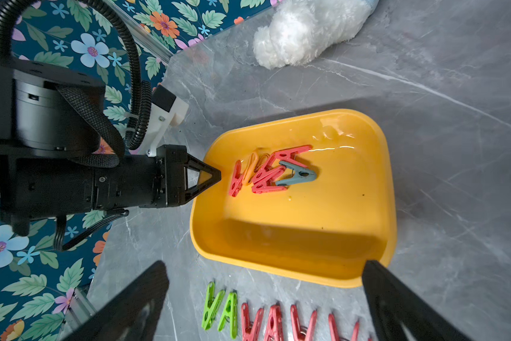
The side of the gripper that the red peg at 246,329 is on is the left.
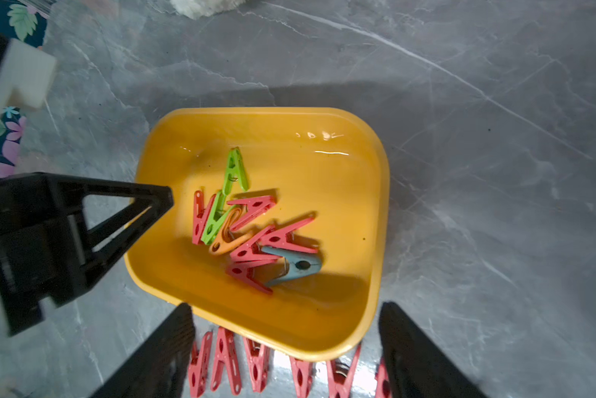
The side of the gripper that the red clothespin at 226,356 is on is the left.
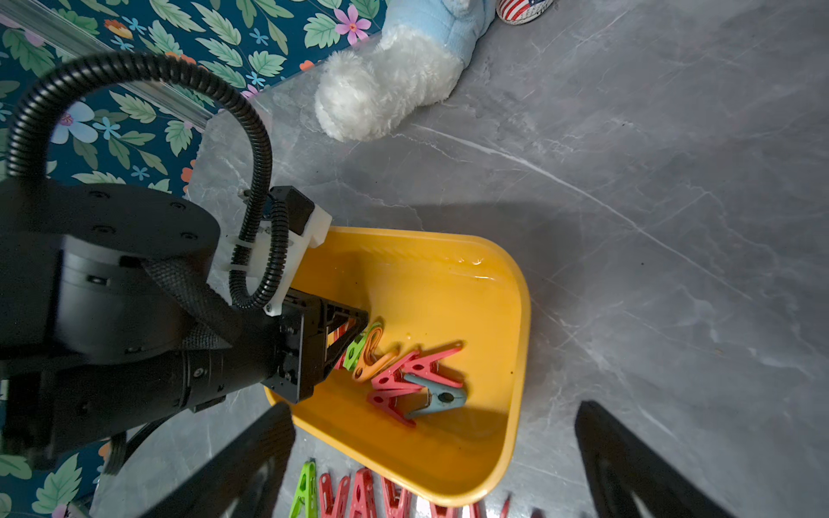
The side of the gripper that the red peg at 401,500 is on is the left.
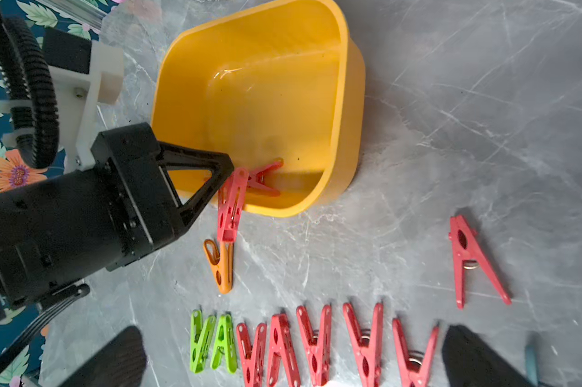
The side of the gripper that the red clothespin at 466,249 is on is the right.
